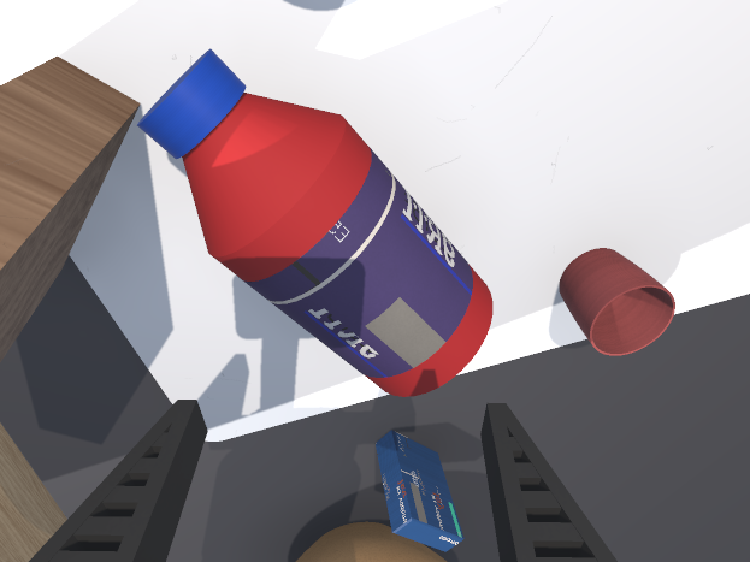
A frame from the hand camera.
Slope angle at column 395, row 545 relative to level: 54°
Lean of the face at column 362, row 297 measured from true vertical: 85°
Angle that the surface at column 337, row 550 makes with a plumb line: 37°
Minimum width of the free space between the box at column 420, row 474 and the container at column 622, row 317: 12 centimetres
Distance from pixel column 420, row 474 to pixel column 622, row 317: 13 centimetres
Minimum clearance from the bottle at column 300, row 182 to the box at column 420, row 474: 8 centimetres
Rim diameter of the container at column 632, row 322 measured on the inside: 4 centimetres
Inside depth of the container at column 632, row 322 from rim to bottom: 3 centimetres
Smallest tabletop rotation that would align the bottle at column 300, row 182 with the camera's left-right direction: 51°
